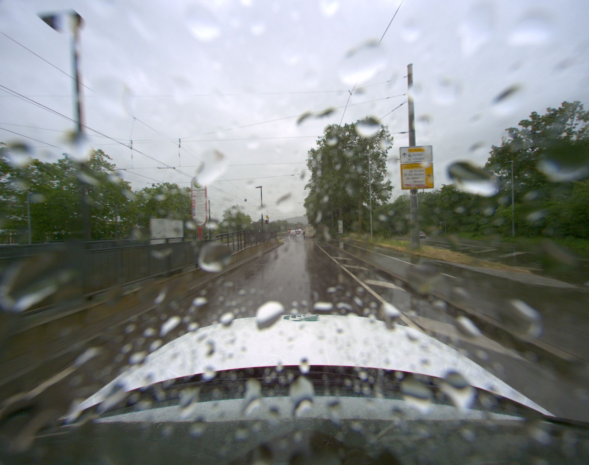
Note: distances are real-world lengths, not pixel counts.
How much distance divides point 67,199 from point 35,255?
63.0 feet

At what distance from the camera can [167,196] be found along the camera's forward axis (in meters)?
41.7

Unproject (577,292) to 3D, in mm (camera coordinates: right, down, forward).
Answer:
(6586, 1420, 5196)

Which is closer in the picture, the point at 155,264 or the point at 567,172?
the point at 155,264

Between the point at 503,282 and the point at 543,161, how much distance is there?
30834 millimetres

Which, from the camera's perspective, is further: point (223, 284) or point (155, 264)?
point (223, 284)

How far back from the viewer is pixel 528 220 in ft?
70.0

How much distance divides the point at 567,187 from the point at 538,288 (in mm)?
30696

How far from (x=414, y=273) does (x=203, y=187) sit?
7.74 m

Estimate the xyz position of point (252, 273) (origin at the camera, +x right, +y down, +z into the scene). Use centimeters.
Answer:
(-164, 149, 788)

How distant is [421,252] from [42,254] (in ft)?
73.0

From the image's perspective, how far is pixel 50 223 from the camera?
87.5ft

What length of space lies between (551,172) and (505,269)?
1025 inches

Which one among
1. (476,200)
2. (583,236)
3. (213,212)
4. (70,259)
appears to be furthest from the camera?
(476,200)

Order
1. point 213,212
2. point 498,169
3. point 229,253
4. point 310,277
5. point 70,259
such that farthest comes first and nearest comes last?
point 498,169
point 70,259
point 229,253
point 213,212
point 310,277

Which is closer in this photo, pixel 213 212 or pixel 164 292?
pixel 164 292

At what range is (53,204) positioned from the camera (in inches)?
1036

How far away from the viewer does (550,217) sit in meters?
19.4

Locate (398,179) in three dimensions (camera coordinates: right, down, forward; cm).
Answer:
(632, -324, 1391)

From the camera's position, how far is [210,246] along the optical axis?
7.94 meters

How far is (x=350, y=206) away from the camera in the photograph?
47524 millimetres

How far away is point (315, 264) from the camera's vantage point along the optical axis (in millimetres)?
9865

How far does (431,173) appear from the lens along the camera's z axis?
44.5 ft
